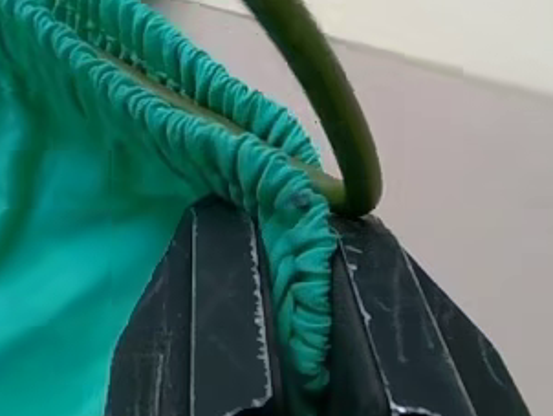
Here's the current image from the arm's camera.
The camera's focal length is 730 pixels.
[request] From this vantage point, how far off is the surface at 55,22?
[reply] 91 millimeters.
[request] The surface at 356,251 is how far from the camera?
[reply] 73 millimeters.
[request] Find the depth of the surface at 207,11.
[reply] 348 millimeters.
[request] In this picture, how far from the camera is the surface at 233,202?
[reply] 80 millimeters.
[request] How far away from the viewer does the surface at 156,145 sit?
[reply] 87 millimeters.
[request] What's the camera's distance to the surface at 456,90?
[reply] 305 millimeters.
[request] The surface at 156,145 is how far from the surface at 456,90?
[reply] 240 millimeters.
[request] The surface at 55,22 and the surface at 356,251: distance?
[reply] 49 millimeters.
